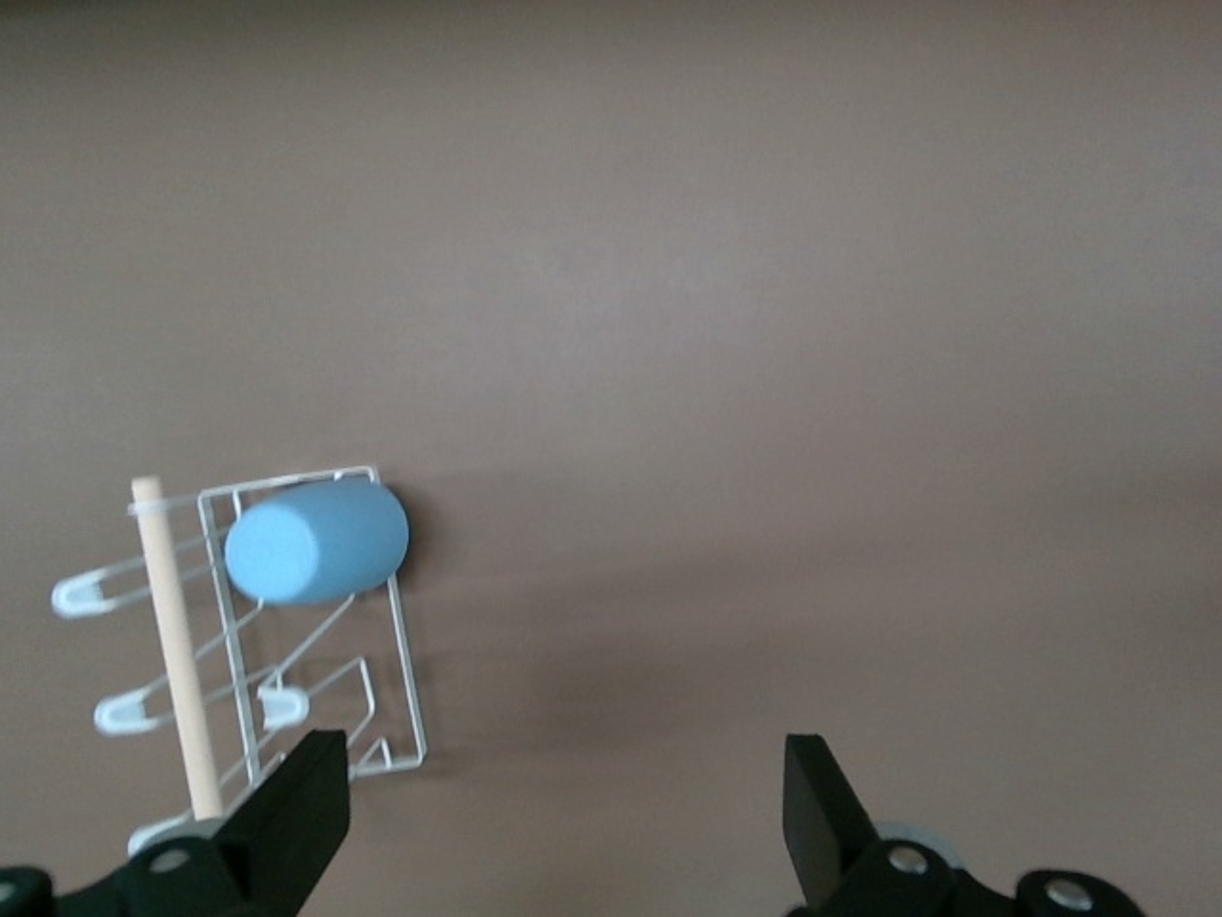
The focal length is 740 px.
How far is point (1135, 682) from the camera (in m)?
0.558
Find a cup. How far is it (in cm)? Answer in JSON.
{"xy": [316, 543], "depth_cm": 39.8}
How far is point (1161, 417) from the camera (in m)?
0.542
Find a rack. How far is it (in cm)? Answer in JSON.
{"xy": [400, 669], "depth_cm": 55.8}
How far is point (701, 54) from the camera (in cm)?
52.1
